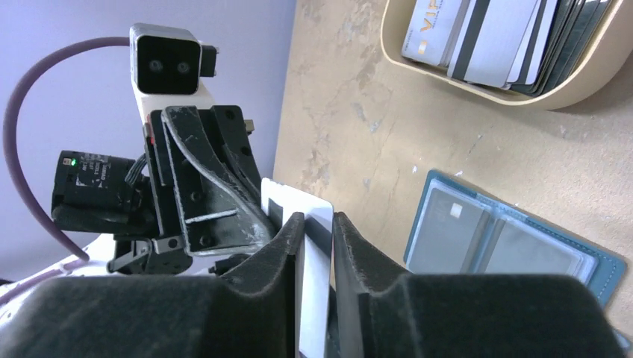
To get the pale credit card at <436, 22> over to the tan tray at <610, 46>, would it have to move closer to the camera or farther from the camera?
(A) farther
(B) closer
Answer: B
Hey, the gripper's getting a bit close to the tan tray at <610, 46> — which way should it scoot sideways to back off?
(A) right
(B) left
Answer: B
Along the horizontal axis, is the gripper to the left of the pale credit card?
(A) No
(B) Yes
Answer: B
